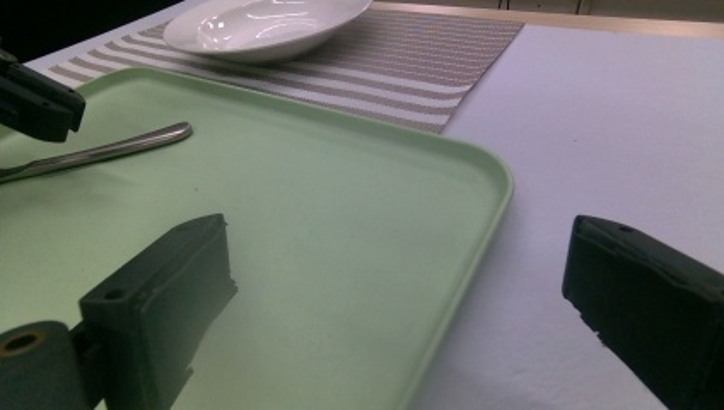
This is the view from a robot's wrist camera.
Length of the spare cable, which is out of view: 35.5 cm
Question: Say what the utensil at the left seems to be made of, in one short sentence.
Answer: It seems to be made of shiny metal.

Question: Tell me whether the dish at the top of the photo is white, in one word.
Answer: Yes

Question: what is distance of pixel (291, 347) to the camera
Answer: Roughly 146 millimeters.

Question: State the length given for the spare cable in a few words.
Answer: 35.5 cm

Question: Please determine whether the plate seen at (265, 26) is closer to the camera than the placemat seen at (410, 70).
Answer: No.

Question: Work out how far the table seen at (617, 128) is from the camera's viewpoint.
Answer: Roughly 225 millimeters.

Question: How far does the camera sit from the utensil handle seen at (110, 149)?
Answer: Roughly 256 millimeters.

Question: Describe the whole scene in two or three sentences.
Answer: A pale green tray with a metal utensil on it sits on a white table. Behind it, a glossy white dish rests on a striped placemat. Dark gripper fingers reach in from the lower left and right, and another dark mechanical part shows at the upper left.

